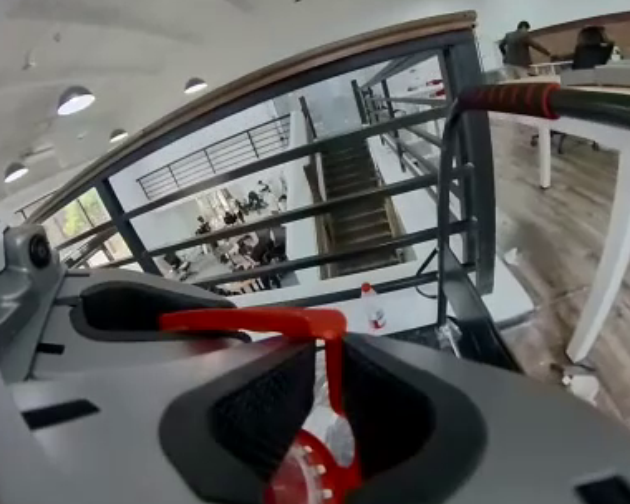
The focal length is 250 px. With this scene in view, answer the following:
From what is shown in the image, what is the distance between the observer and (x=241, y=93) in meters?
0.554

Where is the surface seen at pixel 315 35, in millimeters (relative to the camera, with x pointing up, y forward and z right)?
(5081, 4620, -19)

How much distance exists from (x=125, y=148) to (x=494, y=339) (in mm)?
1062

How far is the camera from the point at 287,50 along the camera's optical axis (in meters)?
4.895

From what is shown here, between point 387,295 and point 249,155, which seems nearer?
point 387,295

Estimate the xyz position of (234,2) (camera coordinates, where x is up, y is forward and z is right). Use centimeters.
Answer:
(518.1, 363.3, -178.7)

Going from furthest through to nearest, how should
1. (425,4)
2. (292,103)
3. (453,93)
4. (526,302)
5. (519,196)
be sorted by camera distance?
(292,103)
(425,4)
(519,196)
(526,302)
(453,93)

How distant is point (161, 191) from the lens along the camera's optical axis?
308.15 inches

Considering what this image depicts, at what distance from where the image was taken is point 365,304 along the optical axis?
849 millimetres

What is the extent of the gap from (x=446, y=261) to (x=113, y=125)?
8607 millimetres

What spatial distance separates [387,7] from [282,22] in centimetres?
250.3

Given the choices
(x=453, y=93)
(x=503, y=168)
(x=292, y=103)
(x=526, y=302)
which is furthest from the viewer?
(x=292, y=103)

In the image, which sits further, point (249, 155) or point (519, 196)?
point (249, 155)

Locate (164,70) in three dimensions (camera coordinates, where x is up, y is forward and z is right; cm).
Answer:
(478.1, 516.5, -417.9)

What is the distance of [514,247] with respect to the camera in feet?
3.560

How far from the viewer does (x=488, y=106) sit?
0.858ft

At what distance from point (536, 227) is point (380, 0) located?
6.215m

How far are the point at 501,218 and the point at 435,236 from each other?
988mm

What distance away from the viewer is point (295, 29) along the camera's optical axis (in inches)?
177.72

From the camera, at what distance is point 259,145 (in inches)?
268.99

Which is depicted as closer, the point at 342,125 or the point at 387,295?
the point at 387,295

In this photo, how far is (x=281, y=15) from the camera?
14.014 feet

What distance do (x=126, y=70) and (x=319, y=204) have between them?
6.925 m
